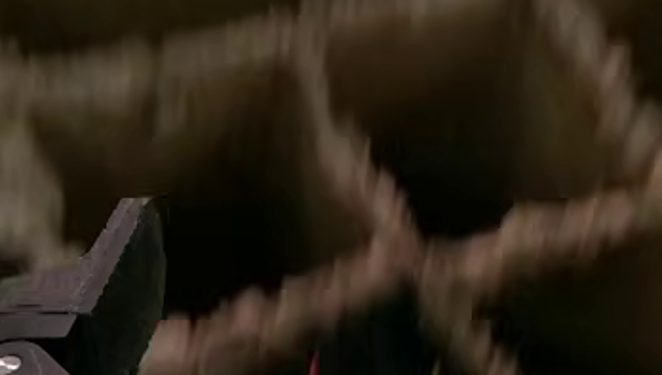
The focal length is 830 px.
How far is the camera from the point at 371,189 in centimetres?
23.7

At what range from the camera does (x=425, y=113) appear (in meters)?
0.305

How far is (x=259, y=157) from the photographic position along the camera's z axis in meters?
0.282

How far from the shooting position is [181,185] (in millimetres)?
278

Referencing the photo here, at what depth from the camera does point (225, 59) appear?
24.1cm

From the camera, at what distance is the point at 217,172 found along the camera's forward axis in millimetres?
280

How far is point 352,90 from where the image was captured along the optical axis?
0.897 feet

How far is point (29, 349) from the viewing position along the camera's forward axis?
0.106 metres
